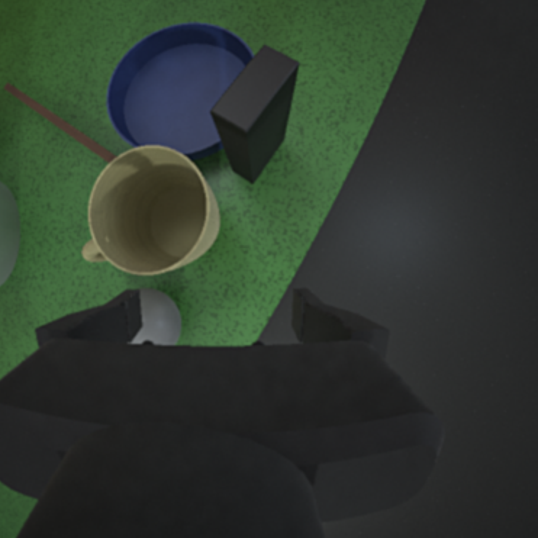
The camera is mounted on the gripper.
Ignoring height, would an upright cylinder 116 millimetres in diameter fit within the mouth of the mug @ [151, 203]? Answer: nope
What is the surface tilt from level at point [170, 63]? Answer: 0 degrees
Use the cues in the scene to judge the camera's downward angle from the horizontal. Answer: 86 degrees
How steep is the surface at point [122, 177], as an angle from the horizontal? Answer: 88 degrees
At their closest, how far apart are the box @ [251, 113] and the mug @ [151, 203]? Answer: 22 millimetres
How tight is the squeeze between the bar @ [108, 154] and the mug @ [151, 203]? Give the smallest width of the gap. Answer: 13 millimetres
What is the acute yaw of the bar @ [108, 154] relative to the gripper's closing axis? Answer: 36 degrees
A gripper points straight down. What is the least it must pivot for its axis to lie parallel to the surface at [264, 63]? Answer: 90 degrees
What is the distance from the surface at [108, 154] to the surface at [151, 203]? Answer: 63 millimetres
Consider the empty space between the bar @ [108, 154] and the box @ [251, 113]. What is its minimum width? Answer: 69 millimetres
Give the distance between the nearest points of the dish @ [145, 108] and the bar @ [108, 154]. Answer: 16 millimetres
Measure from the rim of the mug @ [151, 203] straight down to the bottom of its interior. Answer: 90 millimetres
